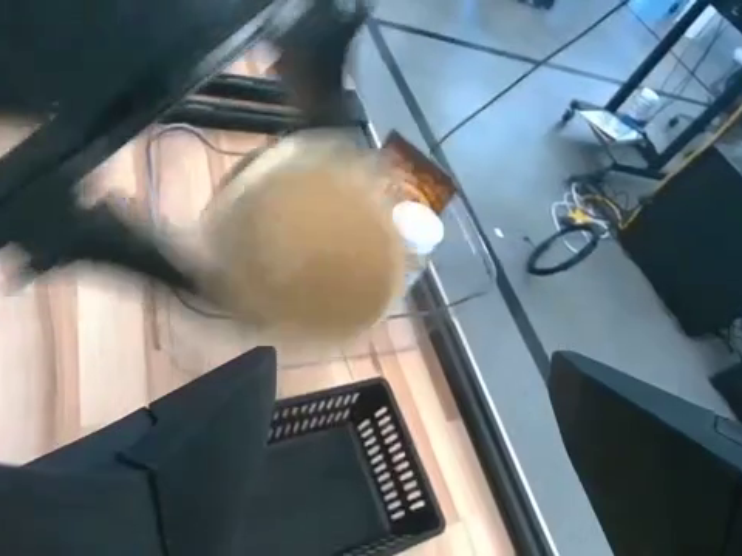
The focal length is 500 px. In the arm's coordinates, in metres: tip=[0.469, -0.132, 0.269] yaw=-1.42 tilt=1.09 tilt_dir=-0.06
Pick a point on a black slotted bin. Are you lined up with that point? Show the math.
Black slotted bin: at (351, 450)
Where the gripper would land, going straight down: below the image
Error right in the image ≈ 0.079 m
Error up in the image ≈ 0.089 m
Image right, in the arm's axes = (cos(yaw), sin(yaw)) = (cos(-1.42), sin(-1.42)) = (0.150, -0.989)
Image up, in the arm's axes = (-sin(yaw), cos(yaw)) = (0.989, 0.150)
Move = error right * image right + error up * image up = 0.079 * (0.150, -0.989) + 0.089 * (0.989, 0.150) = (0.100, -0.065) m
New position = tip + move = (0.469, -0.132) + (0.100, -0.065) = (0.569, -0.197) m
Length of the move = sqrt(0.100^2 + (-0.065)^2) = 0.119 m
Lined up (within 0.02 m)? 0.119 >= 0.02, so no
